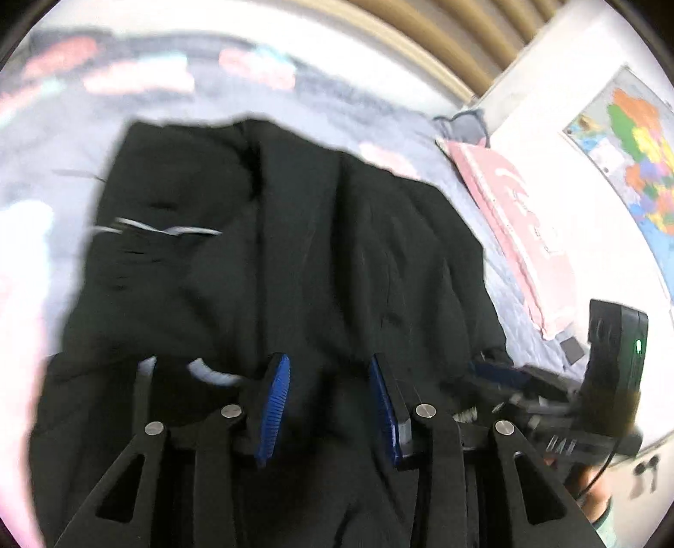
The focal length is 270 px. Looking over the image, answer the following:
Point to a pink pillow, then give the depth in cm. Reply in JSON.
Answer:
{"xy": [522, 237], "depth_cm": 59.4}

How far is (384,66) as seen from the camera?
0.713m

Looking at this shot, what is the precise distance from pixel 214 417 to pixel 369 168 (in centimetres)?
22.4

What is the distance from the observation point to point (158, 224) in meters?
0.145

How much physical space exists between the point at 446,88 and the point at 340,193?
1.021 m

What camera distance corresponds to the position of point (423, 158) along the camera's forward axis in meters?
0.681

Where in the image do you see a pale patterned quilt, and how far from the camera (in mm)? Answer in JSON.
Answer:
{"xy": [208, 90], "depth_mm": 361}

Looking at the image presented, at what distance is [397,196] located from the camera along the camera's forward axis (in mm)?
218

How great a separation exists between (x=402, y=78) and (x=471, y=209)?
569 millimetres

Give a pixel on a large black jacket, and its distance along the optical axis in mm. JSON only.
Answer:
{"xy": [294, 254], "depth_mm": 152}

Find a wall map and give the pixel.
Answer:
(639,168)

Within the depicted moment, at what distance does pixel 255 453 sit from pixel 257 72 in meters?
0.728

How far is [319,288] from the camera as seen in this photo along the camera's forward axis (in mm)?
154

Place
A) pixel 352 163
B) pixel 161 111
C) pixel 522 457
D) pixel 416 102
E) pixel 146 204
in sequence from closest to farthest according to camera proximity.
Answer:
pixel 522 457 → pixel 146 204 → pixel 352 163 → pixel 161 111 → pixel 416 102

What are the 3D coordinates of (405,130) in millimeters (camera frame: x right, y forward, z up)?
(217, 737, 457)

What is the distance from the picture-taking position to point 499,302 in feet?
1.520

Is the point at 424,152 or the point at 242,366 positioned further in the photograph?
the point at 424,152

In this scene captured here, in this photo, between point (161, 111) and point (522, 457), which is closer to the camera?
point (522, 457)

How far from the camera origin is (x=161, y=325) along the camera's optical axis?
12.3cm

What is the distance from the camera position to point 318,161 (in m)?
0.205

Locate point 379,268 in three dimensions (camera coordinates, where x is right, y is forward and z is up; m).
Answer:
(0.026, 0.162, 0.003)
